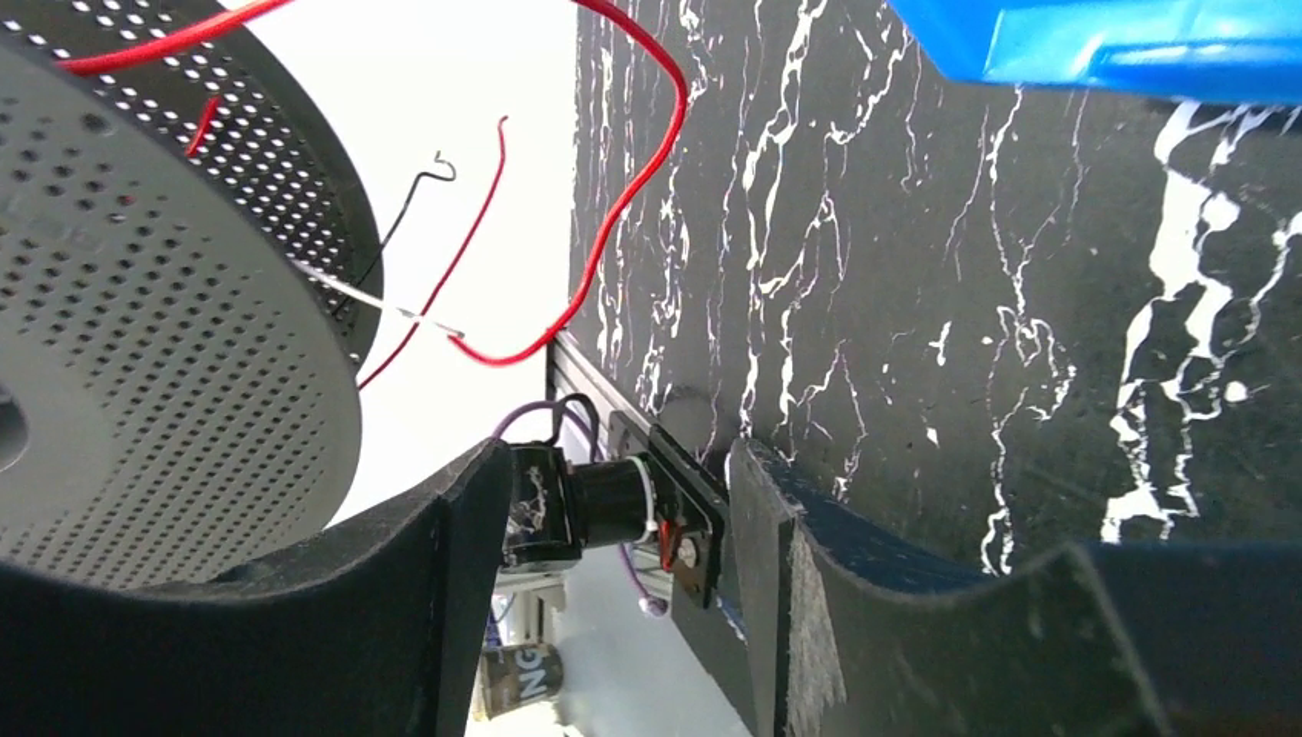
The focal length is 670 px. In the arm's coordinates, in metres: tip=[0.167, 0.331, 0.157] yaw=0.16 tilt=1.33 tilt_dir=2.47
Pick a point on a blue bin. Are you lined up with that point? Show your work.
Blue bin: at (1195, 49)
Going straight down, the gripper lands at: (1063, 419)
Offset right in the picture ≈ 0.063 m
Offset up in the picture ≈ 0.077 m
Picture right, in the arm's axes = (cos(yaw), sin(yaw)) = (cos(0.16), sin(0.16)) = (0.987, 0.159)
Picture up, in the arm's axes = (-sin(yaw), cos(yaw)) = (-0.159, 0.987)
Move = offset right · picture right + offset up · picture up = 0.063 · (0.987, 0.159) + 0.077 · (-0.159, 0.987) = (0.050, 0.086) m
New position = tip + move = (0.167, 0.331) + (0.050, 0.086) = (0.217, 0.417) m
Length of the move = √(0.050² + 0.086²) = 0.099 m
Lined up (within 0.02 m)? 0.099 ≥ 0.02, so no
